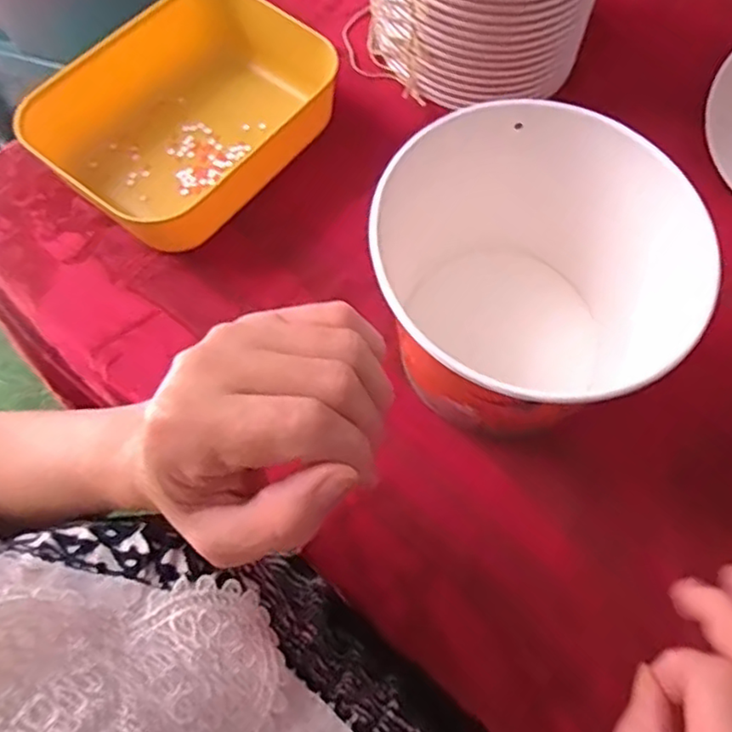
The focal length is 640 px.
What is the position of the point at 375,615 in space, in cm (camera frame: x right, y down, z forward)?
(0.7, 13.4, 36.2)

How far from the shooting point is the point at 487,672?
34.8cm

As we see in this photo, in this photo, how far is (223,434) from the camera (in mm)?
213

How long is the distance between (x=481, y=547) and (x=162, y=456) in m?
0.21

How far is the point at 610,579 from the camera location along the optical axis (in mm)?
350

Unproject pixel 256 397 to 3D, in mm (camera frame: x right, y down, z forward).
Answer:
(-35, 9, 219)

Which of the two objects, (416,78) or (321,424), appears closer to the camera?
(321,424)

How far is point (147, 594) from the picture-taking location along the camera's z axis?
270 mm

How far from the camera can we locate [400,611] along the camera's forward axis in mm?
362

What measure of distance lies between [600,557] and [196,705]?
8.78 inches

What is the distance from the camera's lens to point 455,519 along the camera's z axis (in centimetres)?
37.3

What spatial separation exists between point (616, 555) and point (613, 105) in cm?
32.9

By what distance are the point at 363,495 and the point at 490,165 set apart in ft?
0.66

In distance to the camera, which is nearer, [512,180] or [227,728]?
[227,728]

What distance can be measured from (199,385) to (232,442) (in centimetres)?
2.3

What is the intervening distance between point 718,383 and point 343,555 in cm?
25.0

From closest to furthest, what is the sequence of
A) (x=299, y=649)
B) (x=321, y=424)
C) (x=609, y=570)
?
(x=321, y=424) → (x=299, y=649) → (x=609, y=570)

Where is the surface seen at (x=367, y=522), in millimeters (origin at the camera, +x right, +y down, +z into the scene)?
(3, 87, 371)

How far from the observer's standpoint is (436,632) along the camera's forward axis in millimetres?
358

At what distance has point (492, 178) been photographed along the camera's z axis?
359 millimetres

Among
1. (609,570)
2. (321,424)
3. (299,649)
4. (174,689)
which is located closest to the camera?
(321,424)

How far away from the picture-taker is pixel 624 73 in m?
0.46
